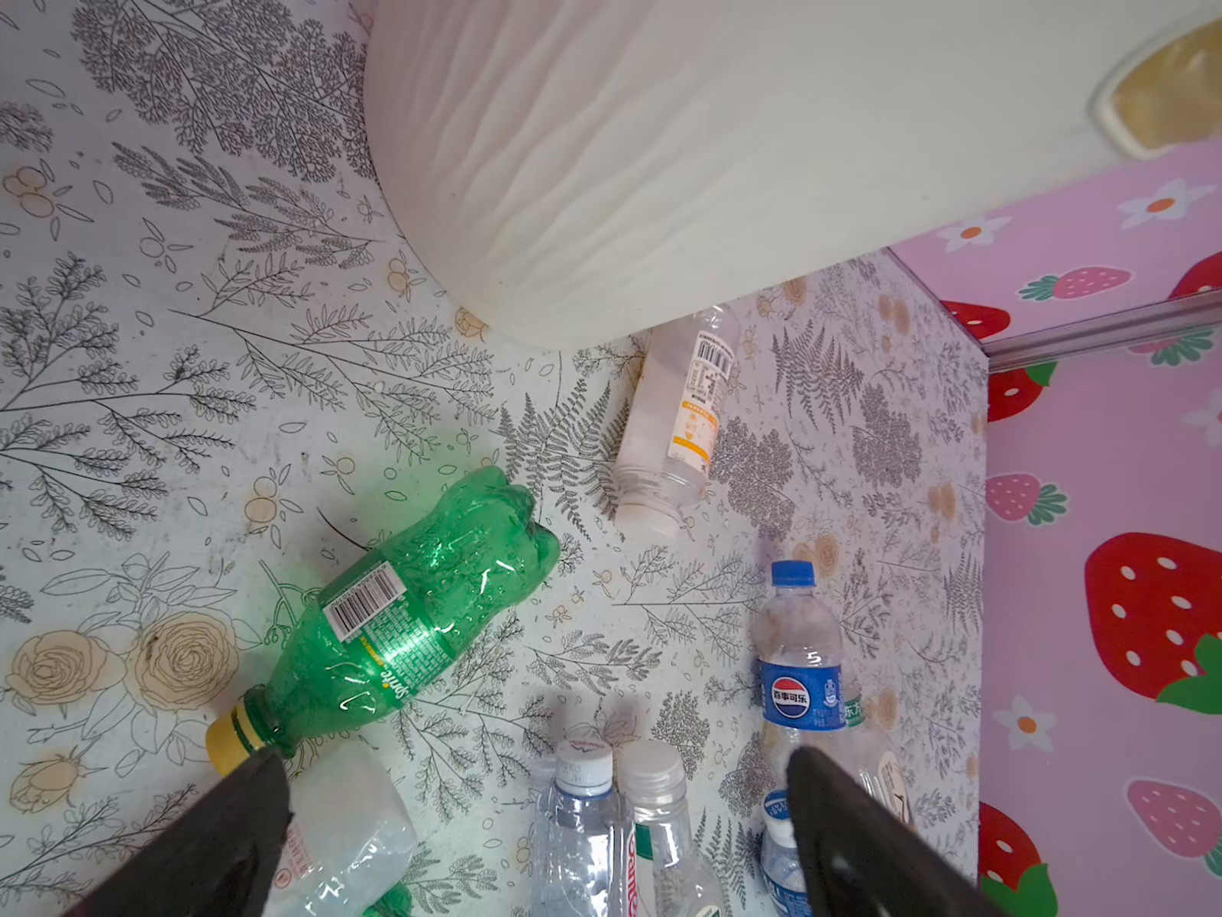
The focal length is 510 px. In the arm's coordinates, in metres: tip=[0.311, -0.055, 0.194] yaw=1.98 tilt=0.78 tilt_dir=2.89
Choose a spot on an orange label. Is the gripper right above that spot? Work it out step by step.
Orange label: pixel (682, 421)
Spot straight below the gripper: (365, 656)
Gap right in the image ≈ 0.185 m
Gap up in the image ≈ 0.112 m
Image right, in the arm's axes = (cos(yaw), sin(yaw)) = (cos(1.98), sin(1.98)) = (-0.398, 0.917)
Image up, in the arm's axes = (-sin(yaw), cos(yaw)) = (-0.917, -0.398)
Move = gap right · image right + gap up · image up = 0.185 · (-0.398, 0.917) + 0.112 · (-0.917, -0.398) = (-0.176, 0.125) m
Goal = tip + move = (0.311, -0.055) + (-0.176, 0.125) = (0.135, 0.070) m
Distance to move = √((-0.176)² + 0.125²) = 0.216 m
Lined up (within 0.02 m)? 0.216 ≥ 0.02, so no
